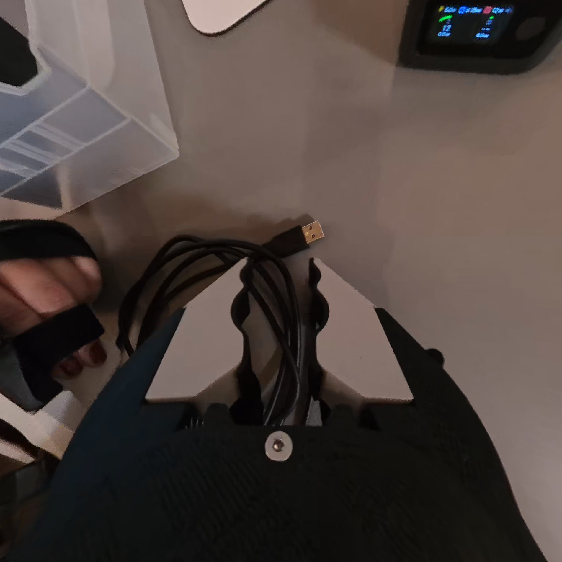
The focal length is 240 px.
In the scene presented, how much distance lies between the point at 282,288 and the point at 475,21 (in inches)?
6.77

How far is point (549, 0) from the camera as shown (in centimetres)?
10.1

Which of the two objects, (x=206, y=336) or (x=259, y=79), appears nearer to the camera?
(x=206, y=336)

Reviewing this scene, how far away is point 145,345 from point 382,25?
0.235 metres

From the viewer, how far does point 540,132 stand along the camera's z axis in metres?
0.133

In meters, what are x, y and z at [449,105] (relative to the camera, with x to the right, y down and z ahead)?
(0.103, -0.108, 0.146)

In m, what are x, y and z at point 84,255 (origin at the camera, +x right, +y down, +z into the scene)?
(-0.142, -0.019, 0.172)

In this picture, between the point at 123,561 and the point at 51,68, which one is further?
the point at 51,68

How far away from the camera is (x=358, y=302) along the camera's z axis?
97 millimetres

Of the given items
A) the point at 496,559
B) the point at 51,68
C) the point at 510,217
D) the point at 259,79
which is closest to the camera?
the point at 496,559

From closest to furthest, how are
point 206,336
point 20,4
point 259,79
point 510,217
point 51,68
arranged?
point 206,336
point 51,68
point 510,217
point 259,79
point 20,4

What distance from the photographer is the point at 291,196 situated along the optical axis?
0.564 ft

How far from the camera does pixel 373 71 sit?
159 mm

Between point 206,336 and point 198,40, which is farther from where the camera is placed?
point 198,40

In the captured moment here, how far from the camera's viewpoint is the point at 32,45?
0.324 feet

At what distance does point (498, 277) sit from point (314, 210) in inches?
4.56

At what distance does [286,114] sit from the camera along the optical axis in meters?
0.175

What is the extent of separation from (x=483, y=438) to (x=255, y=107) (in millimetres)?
222

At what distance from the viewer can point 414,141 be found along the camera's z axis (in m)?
0.150

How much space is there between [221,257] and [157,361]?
0.107m

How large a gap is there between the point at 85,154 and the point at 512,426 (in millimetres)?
317

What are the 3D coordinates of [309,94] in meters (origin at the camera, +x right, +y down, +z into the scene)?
(0.020, -0.134, 0.170)

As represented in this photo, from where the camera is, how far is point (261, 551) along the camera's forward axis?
3.8cm
